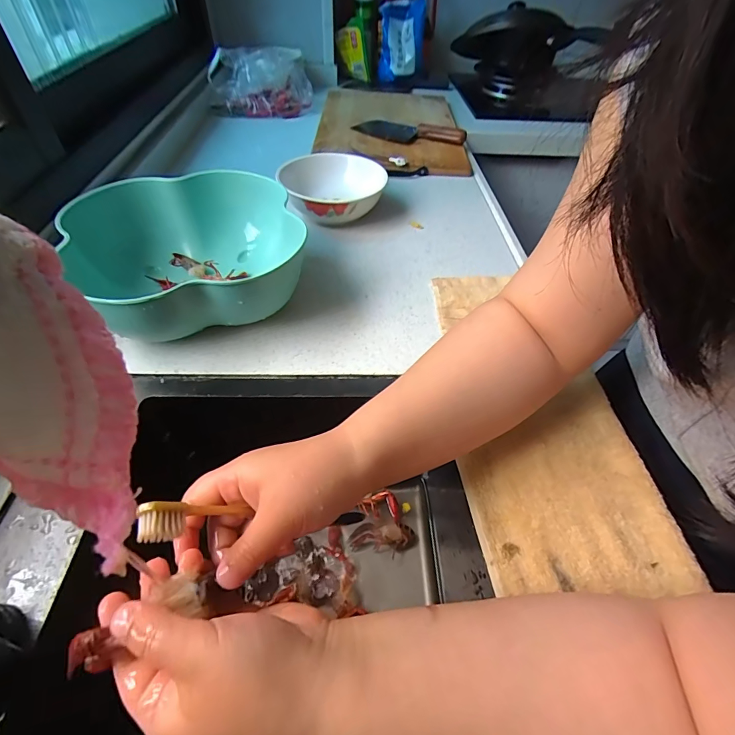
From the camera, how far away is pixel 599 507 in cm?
31.5

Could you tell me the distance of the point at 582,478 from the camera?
33.3 centimetres

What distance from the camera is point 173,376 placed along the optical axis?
399 mm

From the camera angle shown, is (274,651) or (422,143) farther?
(422,143)

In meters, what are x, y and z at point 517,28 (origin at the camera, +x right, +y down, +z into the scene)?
(0.387, -0.873, 1.006)

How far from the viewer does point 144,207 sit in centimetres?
47.4

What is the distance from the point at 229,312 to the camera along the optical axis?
38.7 cm

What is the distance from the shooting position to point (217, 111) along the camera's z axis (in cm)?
91.0

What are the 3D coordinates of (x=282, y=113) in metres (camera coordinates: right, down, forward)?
(-0.198, -0.594, 0.914)

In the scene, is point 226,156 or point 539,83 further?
point 539,83

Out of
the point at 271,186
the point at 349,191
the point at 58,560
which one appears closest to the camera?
the point at 58,560

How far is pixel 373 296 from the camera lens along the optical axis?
0.492 meters

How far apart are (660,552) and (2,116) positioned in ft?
2.398

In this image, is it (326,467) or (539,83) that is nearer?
(326,467)

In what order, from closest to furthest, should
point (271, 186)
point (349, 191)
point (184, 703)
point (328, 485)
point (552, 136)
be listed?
point (184, 703) → point (328, 485) → point (271, 186) → point (349, 191) → point (552, 136)

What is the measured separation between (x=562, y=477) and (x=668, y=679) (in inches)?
6.29

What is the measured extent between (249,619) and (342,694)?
5.5 centimetres

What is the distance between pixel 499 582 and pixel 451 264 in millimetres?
399

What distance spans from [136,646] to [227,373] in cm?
25.6

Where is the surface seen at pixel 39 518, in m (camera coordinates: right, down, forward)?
(-0.256, 0.118, 0.305)

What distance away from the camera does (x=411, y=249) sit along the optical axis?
56.5cm

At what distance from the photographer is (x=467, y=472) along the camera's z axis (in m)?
0.337

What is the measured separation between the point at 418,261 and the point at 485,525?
365 millimetres
